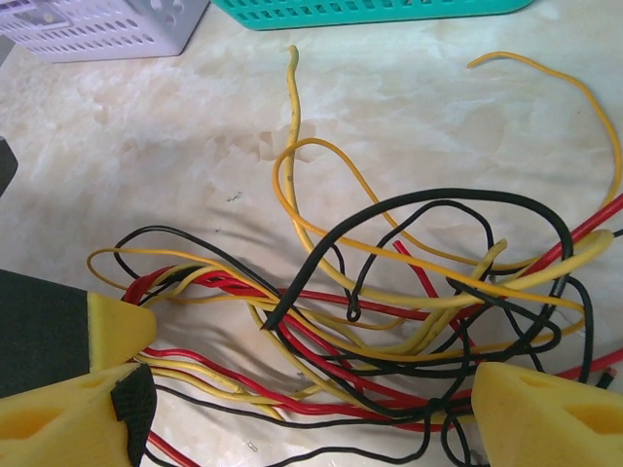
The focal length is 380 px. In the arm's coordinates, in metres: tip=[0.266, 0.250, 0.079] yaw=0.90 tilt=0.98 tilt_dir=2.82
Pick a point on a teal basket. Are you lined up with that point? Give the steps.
Teal basket: at (260, 15)
Where the gripper would land, going straight down: (390, 394)
Offset right in the image ≈ -0.058 m
Offset up in the image ≈ 0.229 m
Image right, in the arm's axes = (cos(yaw), sin(yaw)) = (cos(0.90), sin(0.90)) = (0.622, 0.783)
Image up, in the arm's axes = (-sin(yaw), cos(yaw)) = (-0.783, 0.622)
Move = offset right · image right + offset up · image up = -0.058 · (0.622, 0.783) + 0.229 · (-0.783, 0.622) = (-0.215, 0.097) m
Target = tip + move = (0.266, 0.250) + (-0.215, 0.097) = (0.051, 0.347) m
Length of the move = √((-0.215)² + 0.097²) = 0.236 m
Lined up (within 0.02 m)? 0.236 ≥ 0.02, so no
